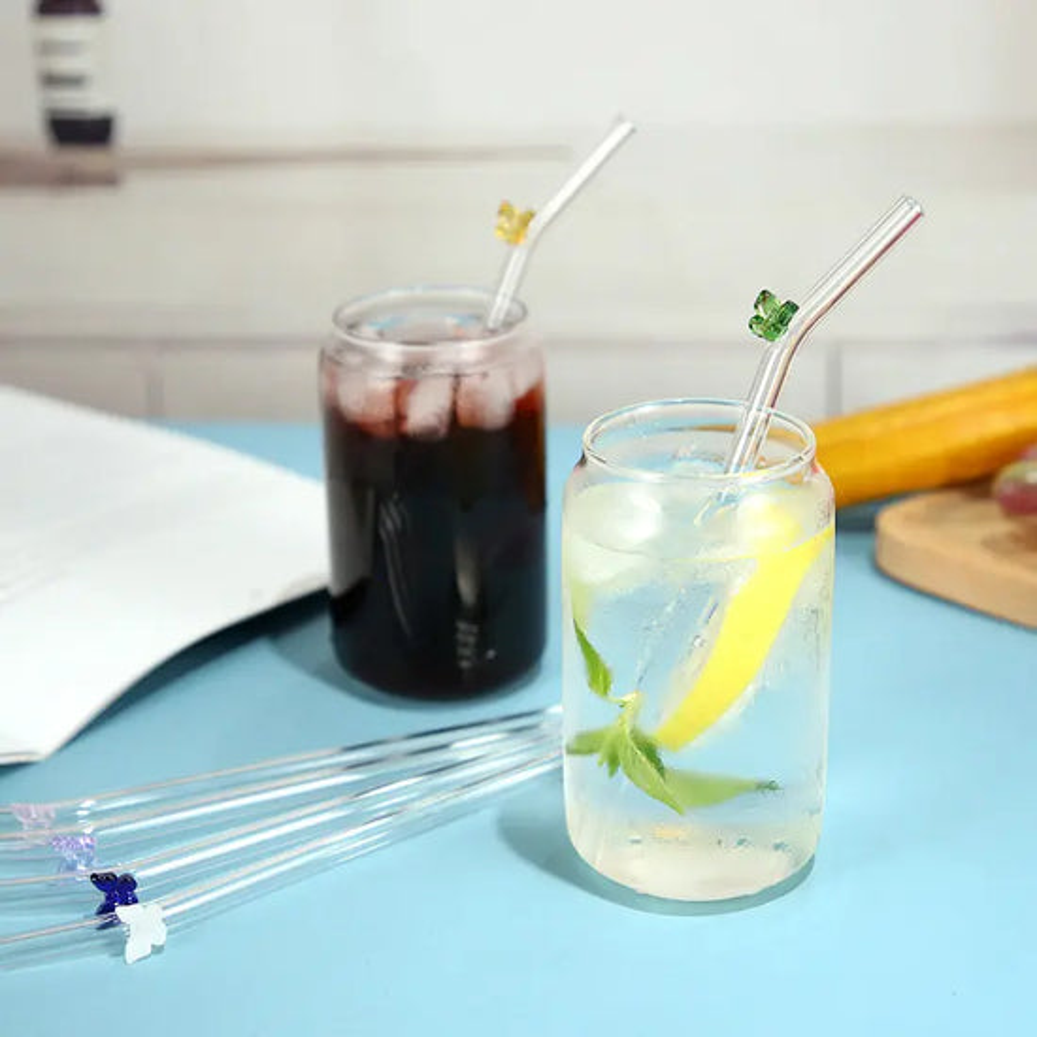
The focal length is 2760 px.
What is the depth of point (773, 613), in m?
0.76
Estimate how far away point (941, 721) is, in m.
0.90
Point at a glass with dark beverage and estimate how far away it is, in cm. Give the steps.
Pixel: (434, 491)
Endpoints: (427, 287), (445, 694)
Apparent size = sqrt((445 - 427)**2 + (694 - 287)**2) = 407 px
Physical size ~ 13.1 cm
Distance = focal length * physical size / apparent size = 2760 * 13.1 / 407 = 88.8 cm
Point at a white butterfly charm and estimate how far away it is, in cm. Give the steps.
Pixel: (142, 928)
Endpoints: (140, 904), (142, 956)
Apparent size = sqrt((142 - 140)**2 + (956 - 904)**2) = 52 px
Physical size ~ 1.5 cm
Distance = focal length * physical size / apparent size = 2760 * 1.5 / 52 = 79.6 cm
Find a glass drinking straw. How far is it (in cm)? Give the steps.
Pixel: (807, 323)
Endpoints: (724, 470), (905, 195)
Apparent size = sqrt((905 - 724)**2 + (470 - 195)**2) = 329 px
Physical size ~ 8.9 cm
Distance = focal length * physical size / apparent size = 2760 * 8.9 / 329 = 74.7 cm
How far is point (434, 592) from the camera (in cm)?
89.0
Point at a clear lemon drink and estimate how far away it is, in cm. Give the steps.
Pixel: (694, 653)
Endpoints: (694, 400), (698, 898)
Apparent size = sqrt((698 - 694)**2 + (898 - 400)**2) = 498 px
Physical size ~ 13.8 cm
Distance = focal length * physical size / apparent size = 2760 * 13.8 / 498 = 76.5 cm
